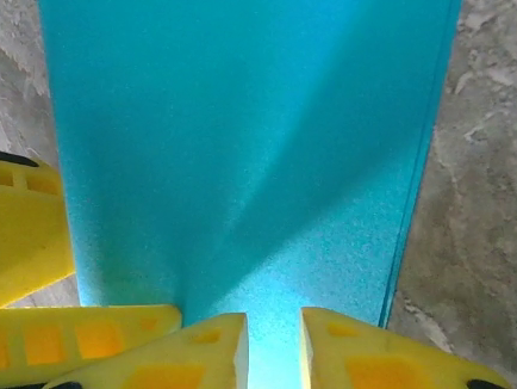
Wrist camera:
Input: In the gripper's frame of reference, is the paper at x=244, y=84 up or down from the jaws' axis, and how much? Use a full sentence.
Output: In the gripper's frame, the paper at x=244, y=84 sits relative to its pointing line, up or down, at 4.5 centimetres up.
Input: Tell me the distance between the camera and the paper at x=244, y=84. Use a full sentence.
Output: Looking through the camera, the paper at x=244, y=84 is about 9.3 centimetres away.
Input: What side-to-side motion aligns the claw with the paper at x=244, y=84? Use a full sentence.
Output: Laterally, the paper at x=244, y=84 lies away from the gripper tips by 0.6 centimetres left.
